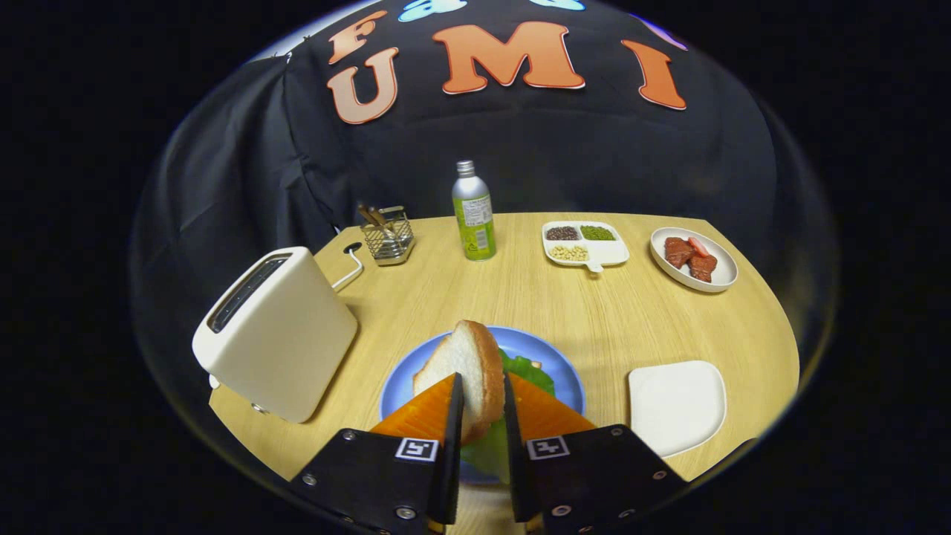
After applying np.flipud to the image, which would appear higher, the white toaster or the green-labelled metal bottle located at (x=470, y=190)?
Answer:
The white toaster.
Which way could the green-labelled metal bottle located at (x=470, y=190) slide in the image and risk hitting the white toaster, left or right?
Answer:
Left.
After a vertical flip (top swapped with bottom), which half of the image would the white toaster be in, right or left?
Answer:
Left.
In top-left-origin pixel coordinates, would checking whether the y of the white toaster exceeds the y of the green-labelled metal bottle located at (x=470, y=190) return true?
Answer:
Yes.
